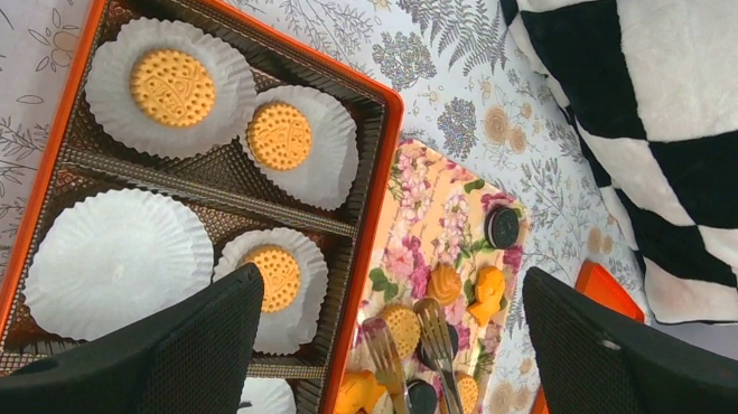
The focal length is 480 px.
[INFO] the patterned cloth at (700, 38) fingertip range (cm): 40
[INFO] fingertip distance (the black cookie at (423, 397)) (cm): 34
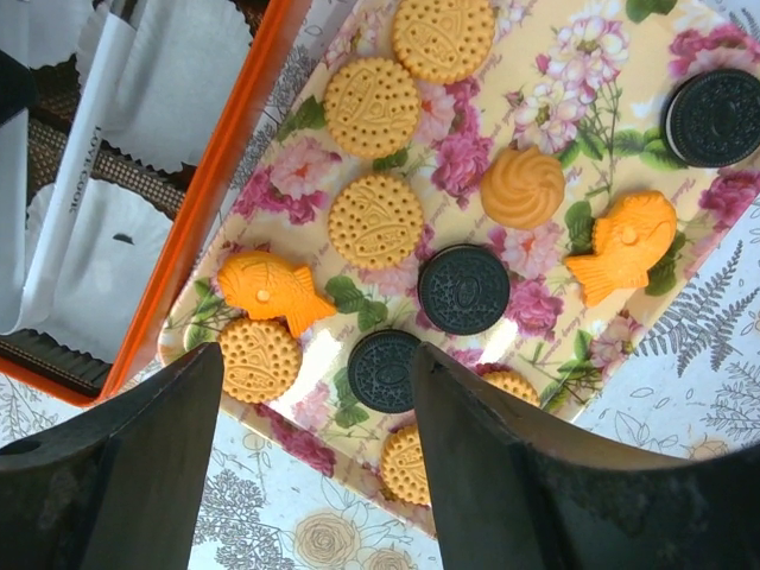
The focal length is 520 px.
[INFO] the round tan cookie at (373, 100) fingertip range (cm): 15
[INFO] fingertip distance (the floral tray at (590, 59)) (cm): 22
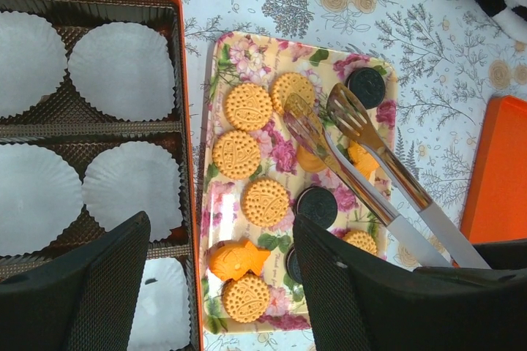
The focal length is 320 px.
[INFO] the black cookie at (364, 80) fingertip range (cm): 28
[INFO] fingertip distance (the round tan cookie at (245, 292)) (cm): 19
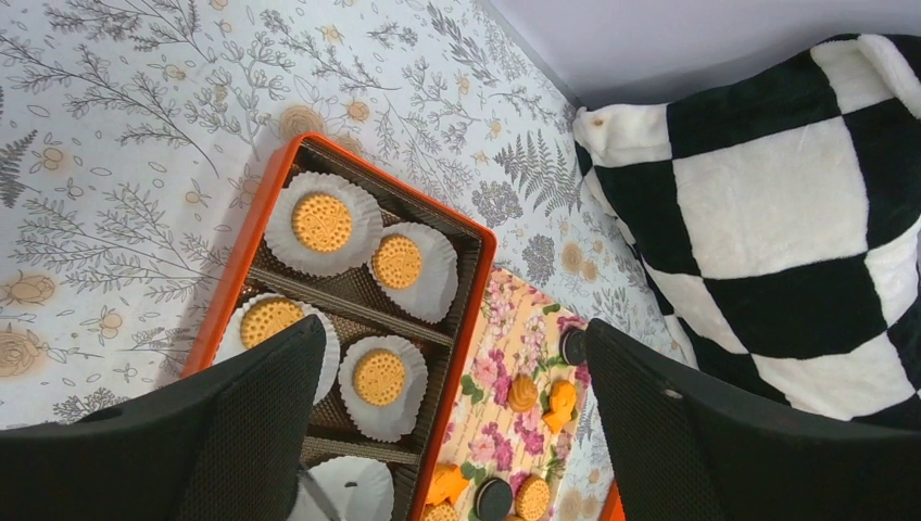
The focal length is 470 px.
[INFO] the floral tray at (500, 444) fingertip range (cm): 40
[INFO] fingertip distance (the black cookie at (493, 494)) (cm): 40
